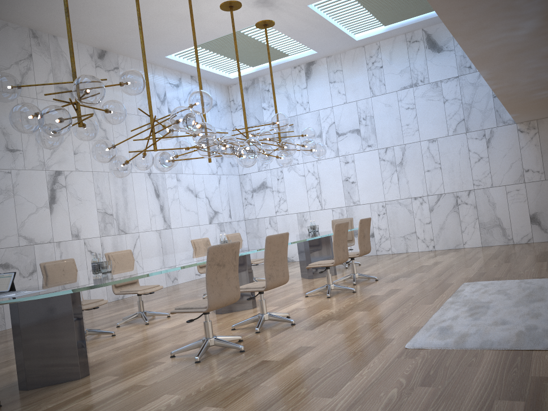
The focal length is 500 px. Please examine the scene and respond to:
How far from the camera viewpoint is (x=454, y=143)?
11.0 metres

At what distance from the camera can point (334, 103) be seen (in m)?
12.4

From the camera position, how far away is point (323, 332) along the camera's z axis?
4897 millimetres

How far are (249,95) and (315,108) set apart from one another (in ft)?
6.69

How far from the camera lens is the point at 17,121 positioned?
175 inches

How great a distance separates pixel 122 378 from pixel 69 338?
0.60m

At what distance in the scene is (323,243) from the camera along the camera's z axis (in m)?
9.18

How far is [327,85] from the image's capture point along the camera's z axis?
40.9ft

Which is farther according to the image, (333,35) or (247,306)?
(333,35)

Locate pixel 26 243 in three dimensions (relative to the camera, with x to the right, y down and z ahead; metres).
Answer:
(-4.04, 0.62, 8.19)

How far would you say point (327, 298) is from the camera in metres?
6.78

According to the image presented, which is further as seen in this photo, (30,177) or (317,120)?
(317,120)

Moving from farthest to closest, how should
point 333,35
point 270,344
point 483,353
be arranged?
point 333,35
point 270,344
point 483,353

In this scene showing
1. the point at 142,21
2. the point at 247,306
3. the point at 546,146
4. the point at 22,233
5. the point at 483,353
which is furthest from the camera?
the point at 546,146

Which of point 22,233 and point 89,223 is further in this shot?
point 89,223

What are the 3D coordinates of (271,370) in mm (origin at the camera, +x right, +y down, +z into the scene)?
(-19, 1272, 3862)

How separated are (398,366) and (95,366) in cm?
282

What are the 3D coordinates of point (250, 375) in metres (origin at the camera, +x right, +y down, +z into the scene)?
(-0.18, 1.29, 3.82)

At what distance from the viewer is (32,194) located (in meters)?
8.40

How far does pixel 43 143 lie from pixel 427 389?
451 cm

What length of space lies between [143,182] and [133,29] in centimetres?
310

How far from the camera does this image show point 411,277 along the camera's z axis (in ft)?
25.2

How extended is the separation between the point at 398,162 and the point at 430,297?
6.18 metres
